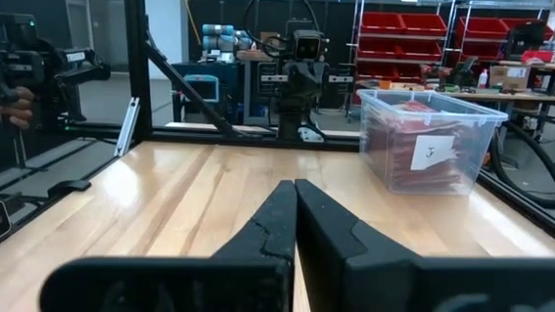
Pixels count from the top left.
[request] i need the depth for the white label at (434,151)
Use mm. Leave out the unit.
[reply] 512
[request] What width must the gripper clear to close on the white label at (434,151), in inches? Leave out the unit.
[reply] 2.6
